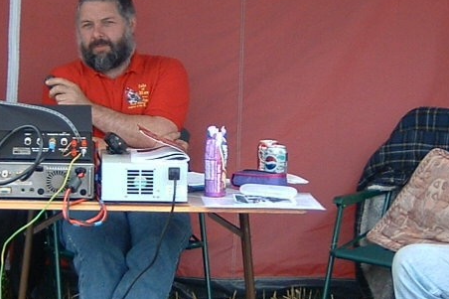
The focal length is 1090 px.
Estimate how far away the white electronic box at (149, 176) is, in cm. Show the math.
Edges: (100, 175), (189, 176)
Real span: about 24.5 cm
Apparent span = sqrt((189 - 100)^2 + (176 - 175)^2) = 89 px
Distance from the camera = focal length * real span / apparent span = 1090 * 24.5 / 89 = 300.1 cm
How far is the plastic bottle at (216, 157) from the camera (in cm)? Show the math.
Edges: (216, 126), (216, 198)
Real span: about 20.5 cm
Apparent span = 198 - 126 = 72 px
Distance from the camera = focal length * real span / apparent span = 1090 * 20.5 / 72 = 310.3 cm
